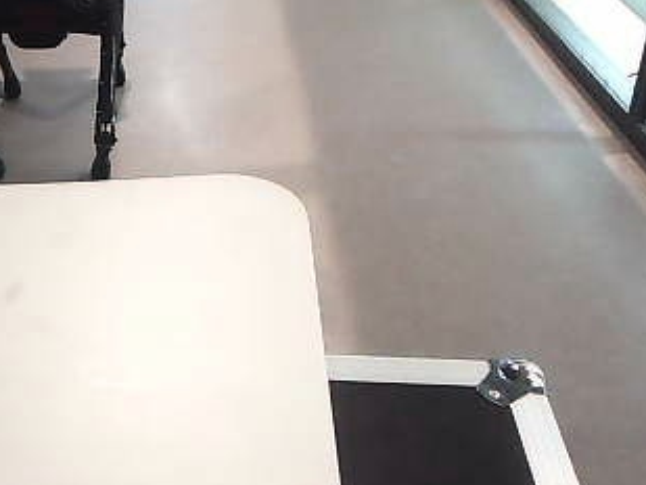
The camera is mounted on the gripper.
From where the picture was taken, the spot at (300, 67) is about 247 centimeters away.
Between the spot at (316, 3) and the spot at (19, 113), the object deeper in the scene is the spot at (316, 3).
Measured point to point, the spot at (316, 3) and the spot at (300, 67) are 51 centimeters apart.
